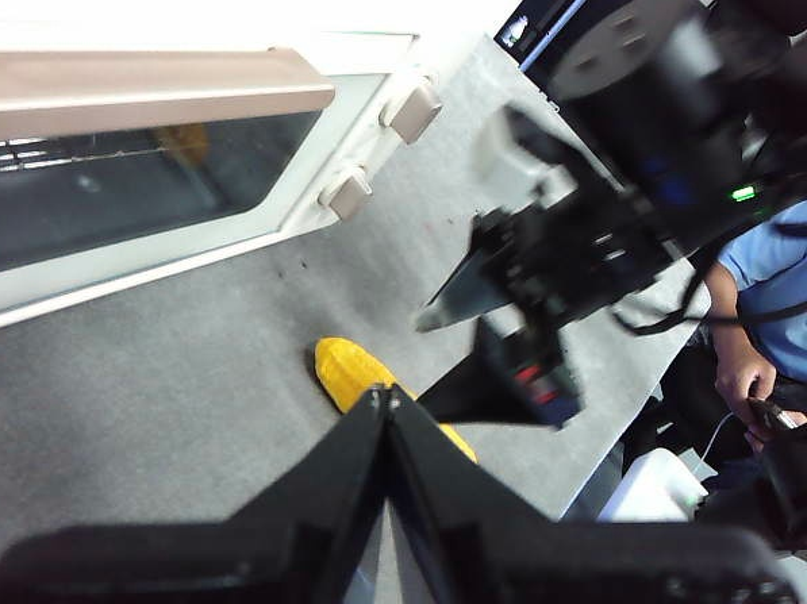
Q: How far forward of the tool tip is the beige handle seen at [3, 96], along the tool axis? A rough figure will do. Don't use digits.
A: Two inches
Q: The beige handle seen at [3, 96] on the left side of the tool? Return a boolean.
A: True
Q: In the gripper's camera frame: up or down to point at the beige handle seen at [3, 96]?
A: Up
